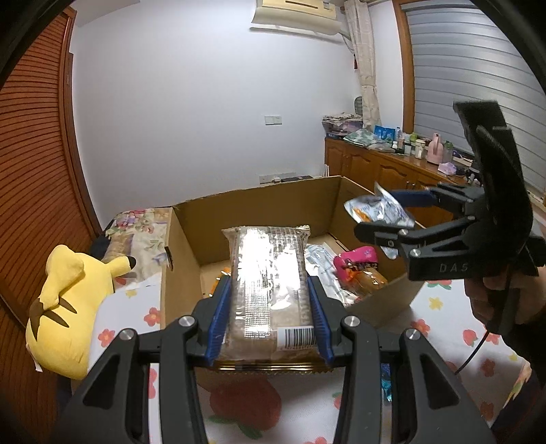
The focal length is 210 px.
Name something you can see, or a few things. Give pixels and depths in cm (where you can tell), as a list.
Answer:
- white wall (191, 113): 154.8 cm
- cream air conditioner (295, 13)
- yellow plush toy (65, 307)
- wooden cabinet (371, 167): 156.0 cm
- grey slatted blind (468, 79)

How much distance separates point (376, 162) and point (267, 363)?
1.738 meters

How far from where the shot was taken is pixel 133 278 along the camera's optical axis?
0.641m

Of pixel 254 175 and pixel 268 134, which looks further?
pixel 254 175

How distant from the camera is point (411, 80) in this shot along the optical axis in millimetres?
1192

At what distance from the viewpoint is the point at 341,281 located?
0.940 ft

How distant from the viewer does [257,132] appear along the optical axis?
6.047ft

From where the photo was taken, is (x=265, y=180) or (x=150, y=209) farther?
(x=265, y=180)

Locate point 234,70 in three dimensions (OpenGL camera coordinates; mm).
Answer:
(-330, 1384, -1470)

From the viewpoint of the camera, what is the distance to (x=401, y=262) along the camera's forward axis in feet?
0.843

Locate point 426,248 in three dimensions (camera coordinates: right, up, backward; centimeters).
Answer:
(9.1, -1.3, -9.9)

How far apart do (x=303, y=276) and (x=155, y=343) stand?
0.084 metres

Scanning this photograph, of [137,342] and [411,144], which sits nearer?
[137,342]

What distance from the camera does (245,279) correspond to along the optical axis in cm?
11.1

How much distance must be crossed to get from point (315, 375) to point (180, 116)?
1941 mm

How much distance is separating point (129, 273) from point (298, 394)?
0.742 m

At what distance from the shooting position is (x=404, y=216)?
17.3 centimetres

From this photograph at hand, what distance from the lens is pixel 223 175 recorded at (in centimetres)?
194.7
